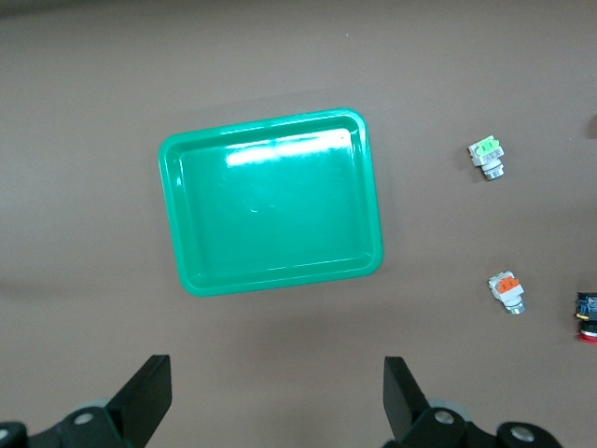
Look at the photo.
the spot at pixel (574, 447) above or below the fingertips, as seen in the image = below
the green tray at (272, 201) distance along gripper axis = 17 in
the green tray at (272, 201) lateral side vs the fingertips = left
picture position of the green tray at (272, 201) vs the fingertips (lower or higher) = higher
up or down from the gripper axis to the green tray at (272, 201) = up
